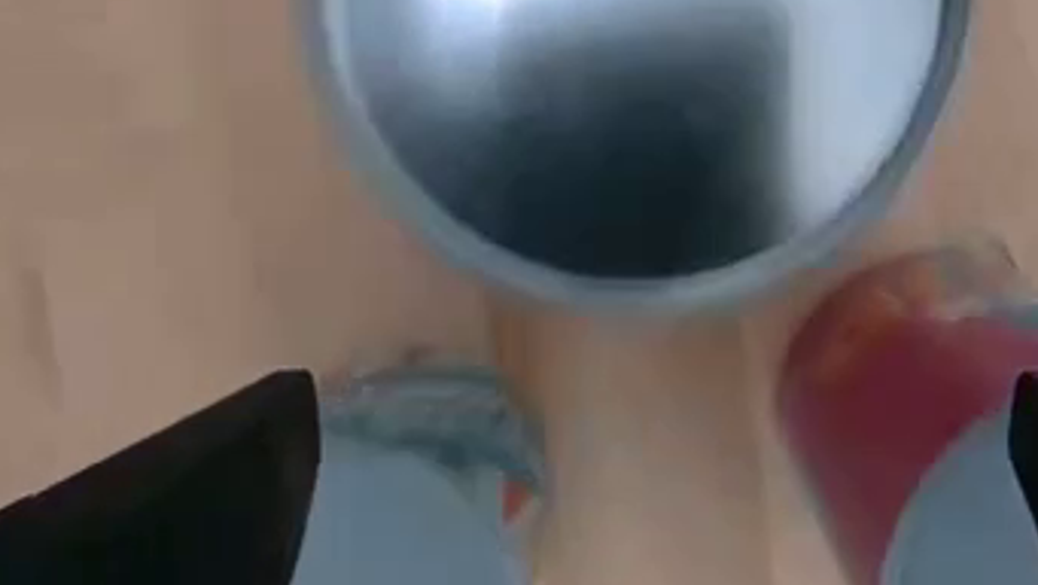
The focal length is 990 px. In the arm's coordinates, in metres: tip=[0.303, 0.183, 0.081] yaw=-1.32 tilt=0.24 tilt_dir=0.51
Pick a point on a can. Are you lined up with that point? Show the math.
Can: at (914, 348)
Going straight down, the gripper lands at: (669, 276)
Offset right in the picture ≈ 0.036 m
Offset up in the picture ≈ -0.003 m
Picture right, in the arm's axes = (cos(yaw), sin(yaw)) = (cos(-1.32), sin(-1.32)) = (0.248, -0.969)
Picture up, in the arm's axes = (-sin(yaw), cos(yaw)) = (0.969, 0.248)
Move = offset right × picture right + offset up × picture up = 0.036 × (0.248, -0.969) + (-0.003) × (0.969, 0.248) = (0.006, -0.036) m
Goal = tip + move = (0.303, 0.183) + (0.006, -0.036) = (0.309, 0.147) m
Distance to move = √(0.006² + (-0.036)²) = 0.036 m
Lined up (within 0.02 m)? 0.036 ≥ 0.02, so no
